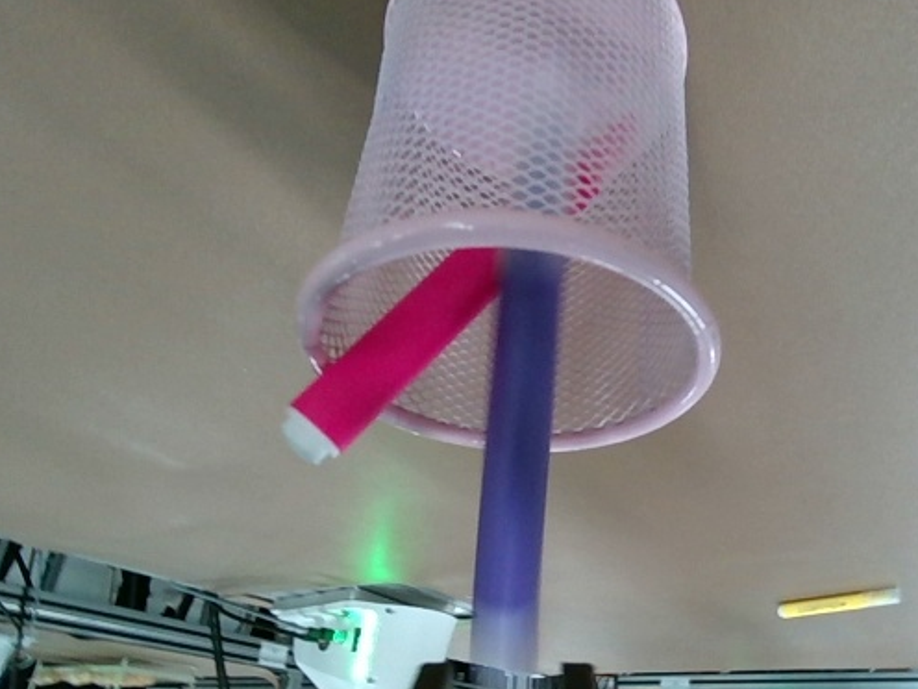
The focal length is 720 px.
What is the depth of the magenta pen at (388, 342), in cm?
14.6
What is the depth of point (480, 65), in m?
0.141
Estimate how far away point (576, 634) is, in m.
0.976
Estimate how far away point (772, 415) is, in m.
0.376
